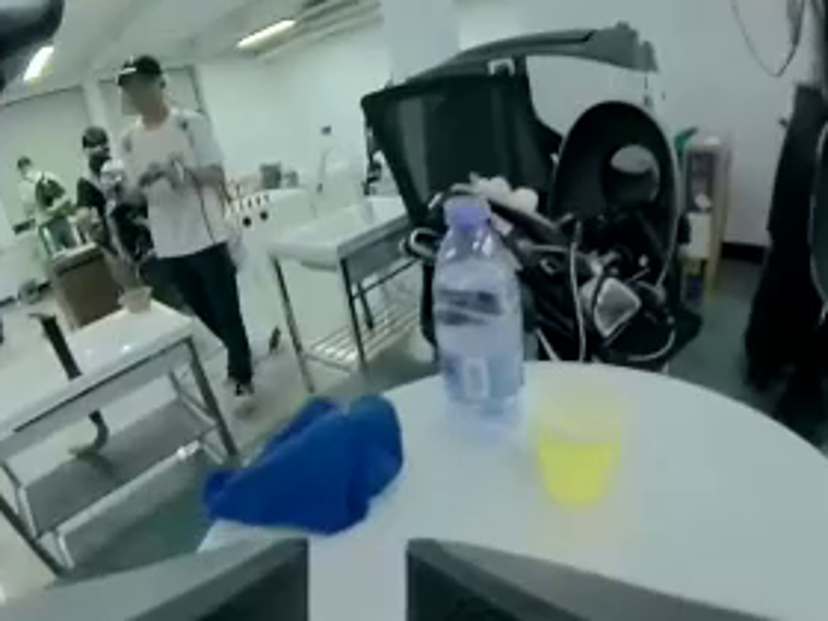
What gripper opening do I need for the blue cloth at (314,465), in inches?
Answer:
About 3.4 inches
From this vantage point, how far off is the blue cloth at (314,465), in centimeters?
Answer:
About 30.5 centimeters
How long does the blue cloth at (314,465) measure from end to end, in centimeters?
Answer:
About 13.5 centimeters
